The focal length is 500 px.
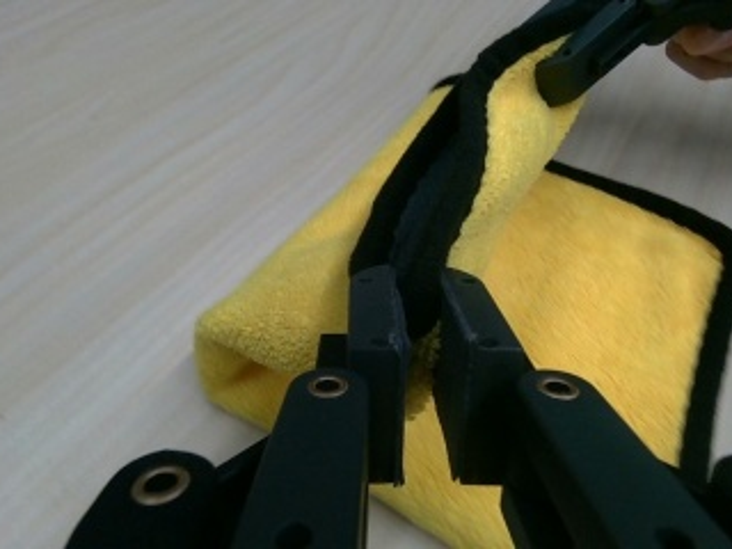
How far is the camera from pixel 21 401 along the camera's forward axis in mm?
168

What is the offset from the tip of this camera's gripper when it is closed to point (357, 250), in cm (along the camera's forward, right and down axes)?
(0.7, -1.3, -1.2)

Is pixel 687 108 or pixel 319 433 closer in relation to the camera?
pixel 319 433

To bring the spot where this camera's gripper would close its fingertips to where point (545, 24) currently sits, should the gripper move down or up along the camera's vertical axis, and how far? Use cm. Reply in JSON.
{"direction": "up", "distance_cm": 10.1}

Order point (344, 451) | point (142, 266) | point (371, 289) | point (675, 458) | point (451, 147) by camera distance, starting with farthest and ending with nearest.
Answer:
point (142, 266)
point (675, 458)
point (451, 147)
point (371, 289)
point (344, 451)

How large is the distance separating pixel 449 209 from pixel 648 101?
11.00 inches

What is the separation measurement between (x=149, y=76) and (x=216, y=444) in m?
0.221

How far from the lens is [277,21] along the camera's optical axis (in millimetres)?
332

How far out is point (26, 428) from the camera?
0.163 meters

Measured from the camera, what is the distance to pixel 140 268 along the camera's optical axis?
204mm

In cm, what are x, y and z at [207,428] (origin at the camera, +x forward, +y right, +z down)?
(16.8, -5.4, 5.3)

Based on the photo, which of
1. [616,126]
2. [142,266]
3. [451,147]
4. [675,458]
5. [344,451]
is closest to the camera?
[344,451]

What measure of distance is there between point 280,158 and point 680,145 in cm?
23.6

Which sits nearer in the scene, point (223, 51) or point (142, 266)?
point (142, 266)

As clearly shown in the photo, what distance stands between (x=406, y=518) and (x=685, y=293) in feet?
0.516

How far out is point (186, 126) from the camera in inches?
10.24

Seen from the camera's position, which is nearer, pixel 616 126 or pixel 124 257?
pixel 124 257

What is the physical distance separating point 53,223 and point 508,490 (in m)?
0.219

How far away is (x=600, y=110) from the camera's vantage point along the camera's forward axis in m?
0.306

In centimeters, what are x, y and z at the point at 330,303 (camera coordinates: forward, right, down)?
(11.7, -0.8, 0.7)

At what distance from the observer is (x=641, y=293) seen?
215 millimetres

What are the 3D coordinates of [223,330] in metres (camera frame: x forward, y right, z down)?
(0.127, -0.037, 0.014)

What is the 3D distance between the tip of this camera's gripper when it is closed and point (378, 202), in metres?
0.034

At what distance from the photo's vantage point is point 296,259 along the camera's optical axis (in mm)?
132

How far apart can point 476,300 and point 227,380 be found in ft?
0.350

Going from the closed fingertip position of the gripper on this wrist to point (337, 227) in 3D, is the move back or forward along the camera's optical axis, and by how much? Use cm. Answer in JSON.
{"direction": "forward", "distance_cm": 3.1}

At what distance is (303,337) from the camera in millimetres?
115
